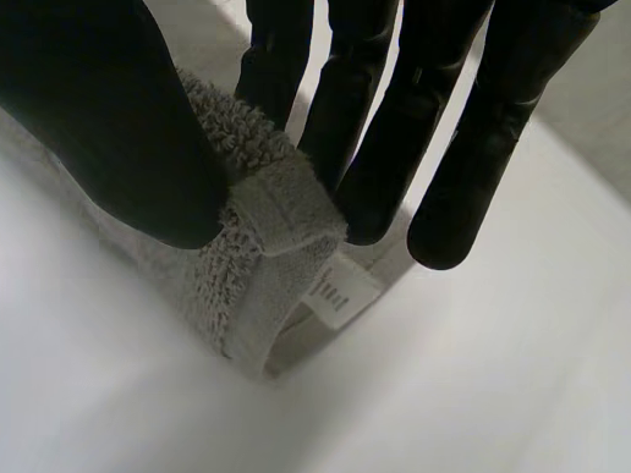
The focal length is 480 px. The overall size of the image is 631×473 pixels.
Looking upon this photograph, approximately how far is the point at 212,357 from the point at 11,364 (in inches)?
3.90

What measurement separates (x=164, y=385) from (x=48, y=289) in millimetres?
80

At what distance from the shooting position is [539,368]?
383mm

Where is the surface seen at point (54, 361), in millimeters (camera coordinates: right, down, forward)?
(-130, 62, 231)

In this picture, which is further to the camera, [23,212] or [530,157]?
[530,157]

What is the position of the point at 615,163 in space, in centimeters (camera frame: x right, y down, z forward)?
(38.7, -9.4, 64.3)

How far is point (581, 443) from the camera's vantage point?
1.188 ft

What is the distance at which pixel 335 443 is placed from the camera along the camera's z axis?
274mm

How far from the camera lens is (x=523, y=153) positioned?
0.593 meters

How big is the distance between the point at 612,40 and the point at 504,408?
19.45 inches

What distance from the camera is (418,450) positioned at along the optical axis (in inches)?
11.75

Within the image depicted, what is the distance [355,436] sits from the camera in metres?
0.282

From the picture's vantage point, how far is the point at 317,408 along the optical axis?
10.95 inches

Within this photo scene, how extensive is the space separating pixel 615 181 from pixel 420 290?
44.2 cm

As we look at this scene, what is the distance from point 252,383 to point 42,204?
15.6 centimetres

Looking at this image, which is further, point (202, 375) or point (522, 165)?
point (522, 165)

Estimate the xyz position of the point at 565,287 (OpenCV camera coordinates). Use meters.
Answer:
(0.235, 0.049, 0.462)

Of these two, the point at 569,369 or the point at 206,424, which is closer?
the point at 206,424

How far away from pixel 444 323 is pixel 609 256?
0.969 ft

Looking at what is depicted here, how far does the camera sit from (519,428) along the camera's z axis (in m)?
0.341

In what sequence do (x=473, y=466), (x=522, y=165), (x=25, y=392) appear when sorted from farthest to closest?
(x=522, y=165)
(x=473, y=466)
(x=25, y=392)

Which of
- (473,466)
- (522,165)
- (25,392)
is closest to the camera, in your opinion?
(25,392)

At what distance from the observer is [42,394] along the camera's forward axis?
0.222m
